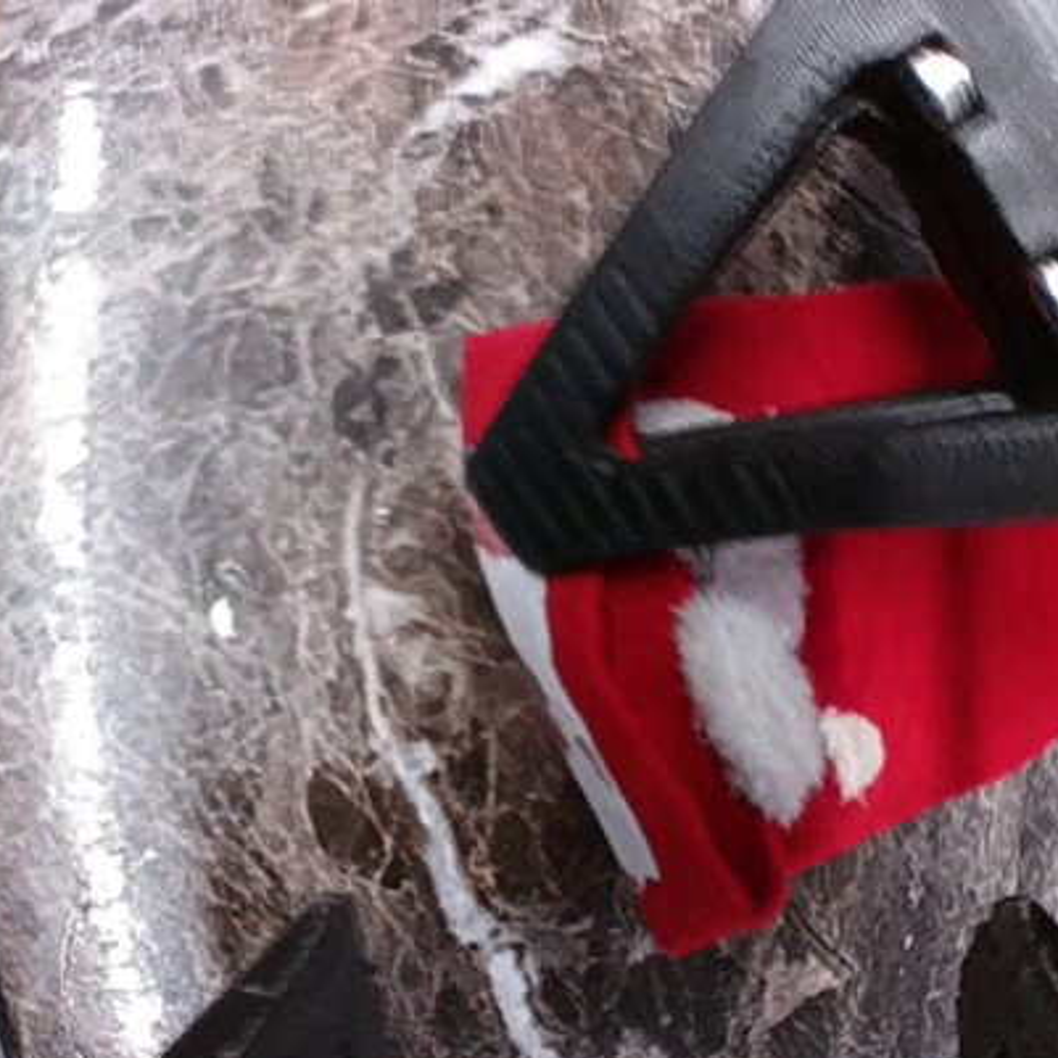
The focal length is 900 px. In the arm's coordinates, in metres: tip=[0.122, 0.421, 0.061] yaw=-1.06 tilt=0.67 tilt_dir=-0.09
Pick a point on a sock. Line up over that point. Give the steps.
Sock: at (953, 660)
Spot straight below the gripper: (532, 823)
Gap right in the picture: about 0.063 m
Gap up in the picture: about 0.022 m
Picture right, in the arm's axes = (cos(yaw), sin(yaw)) = (cos(-1.06), sin(-1.06)) = (0.489, -0.872)
Picture up, in the arm's axes = (-sin(yaw), cos(yaw)) = (0.872, 0.489)
Move = gap right * picture right + gap up * picture up = 0.063 * (0.489, -0.872) + 0.022 * (0.872, 0.489) = (0.050, -0.044) m
New position = tip + move = (0.122, 0.421) + (0.050, -0.044) = (0.172, 0.377) m
Distance to move = sqrt(0.050^2 + (-0.044)^2) = 0.067 m
Already lined up (within 0.02 m)? 0.067 >= 0.02, so no
